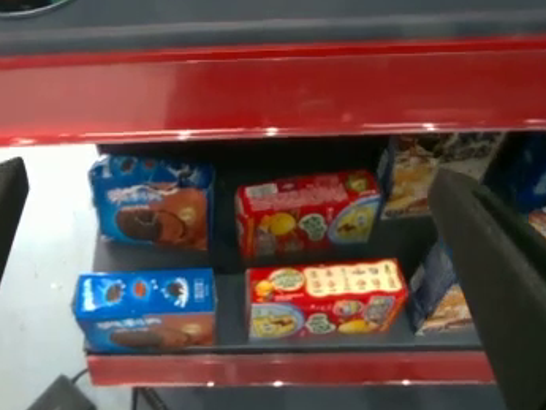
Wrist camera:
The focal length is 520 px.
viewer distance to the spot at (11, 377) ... 1024 millimeters.
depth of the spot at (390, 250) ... 628 millimeters.
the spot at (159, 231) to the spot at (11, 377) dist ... 690 millimeters.
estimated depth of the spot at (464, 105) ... 243 millimeters.
